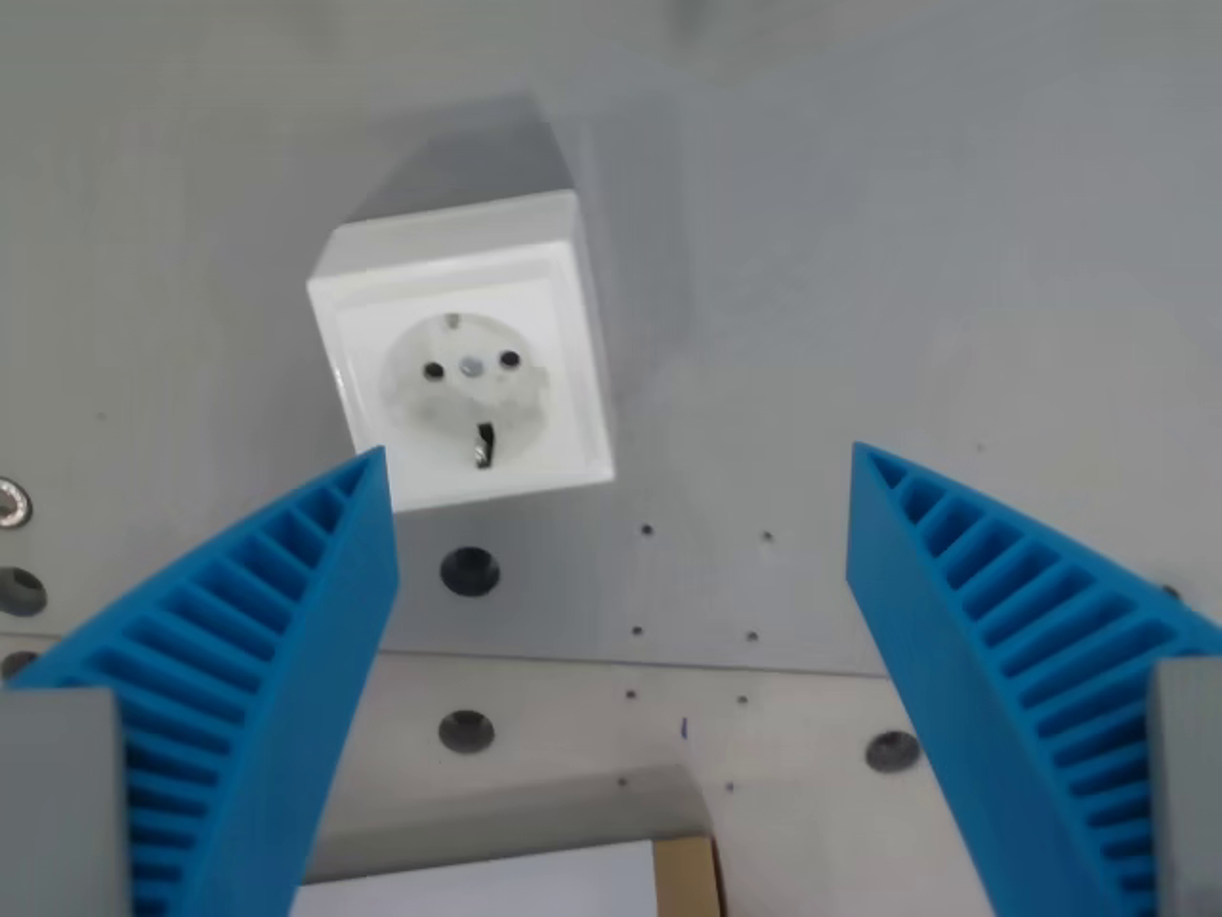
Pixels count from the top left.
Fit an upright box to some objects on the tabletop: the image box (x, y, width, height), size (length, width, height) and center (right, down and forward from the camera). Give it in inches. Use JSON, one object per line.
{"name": "white power socket", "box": [309, 191, 306, 321], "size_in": [2.4, 2.4, 2.0], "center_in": [-1.3, -1.1, 11.4]}

